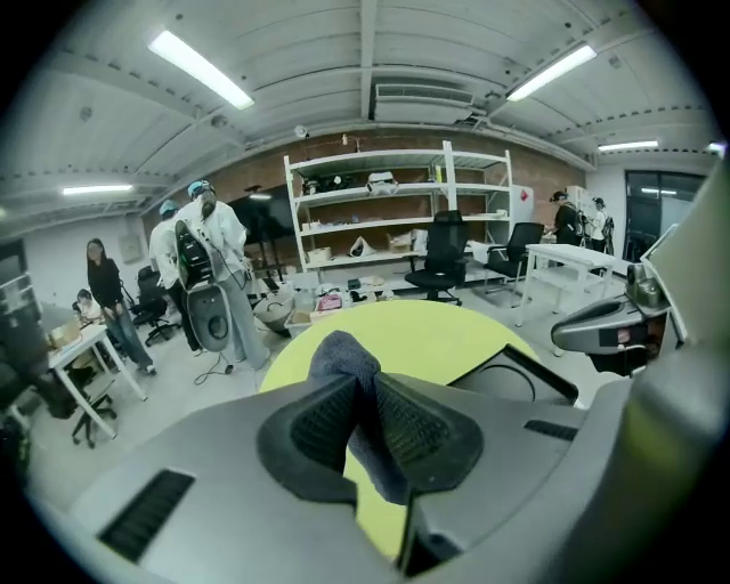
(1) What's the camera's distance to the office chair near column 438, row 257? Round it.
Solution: Seen from the camera, the office chair near column 438, row 257 lies at a depth of 6 feet.
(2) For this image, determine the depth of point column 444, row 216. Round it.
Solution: Point column 444, row 216 appears at a camera distance of 6 feet.
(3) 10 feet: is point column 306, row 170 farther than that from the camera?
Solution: no
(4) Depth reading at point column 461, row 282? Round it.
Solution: Point column 461, row 282 appears at a camera distance of 5 feet.
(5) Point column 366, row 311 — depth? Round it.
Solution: From the viewpoint of this photo, point column 366, row 311 is 2 feet away.
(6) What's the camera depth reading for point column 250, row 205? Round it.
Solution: From where the picture was taken, point column 250, row 205 is about 7 feet away.
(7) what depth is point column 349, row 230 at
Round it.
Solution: Point column 349, row 230 has a depth from the camera of 9 feet.
